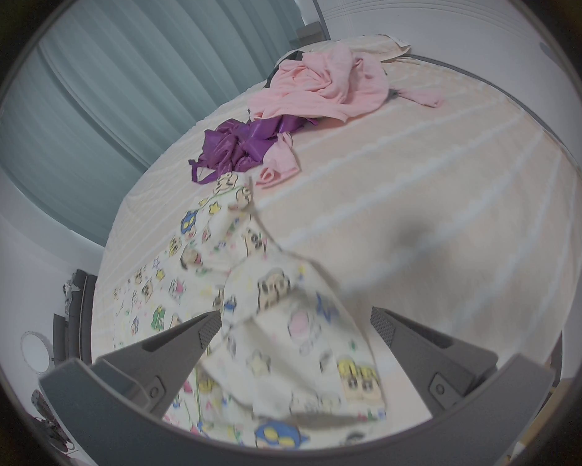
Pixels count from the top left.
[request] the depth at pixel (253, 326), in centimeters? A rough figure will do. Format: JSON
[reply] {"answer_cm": 15}
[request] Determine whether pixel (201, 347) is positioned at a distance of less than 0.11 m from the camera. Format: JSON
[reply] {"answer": true}
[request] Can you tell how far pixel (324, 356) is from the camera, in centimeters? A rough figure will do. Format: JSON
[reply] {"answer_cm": 12}
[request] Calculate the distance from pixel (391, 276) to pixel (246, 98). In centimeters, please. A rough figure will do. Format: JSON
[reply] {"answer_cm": 89}
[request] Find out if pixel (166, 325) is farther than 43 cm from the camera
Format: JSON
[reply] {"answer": false}
